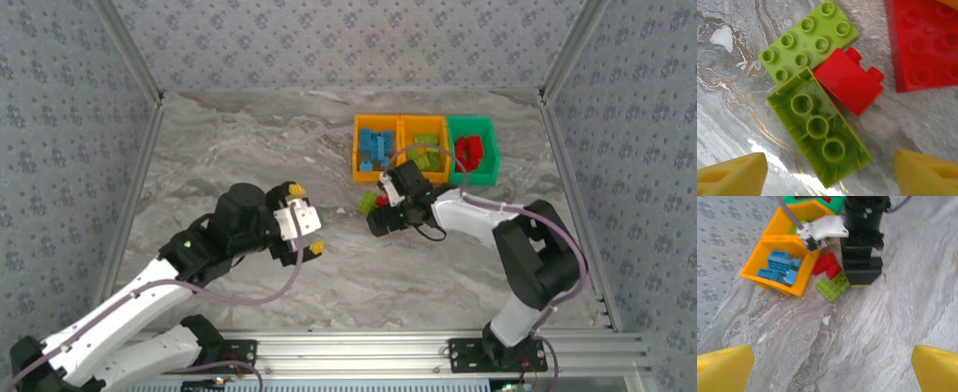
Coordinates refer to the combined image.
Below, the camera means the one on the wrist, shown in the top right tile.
How much does the wrist need to advance for the fingertips to be even with the upturned lime lego located at (819, 130)? A rough figure will do. Answer: 1 cm.
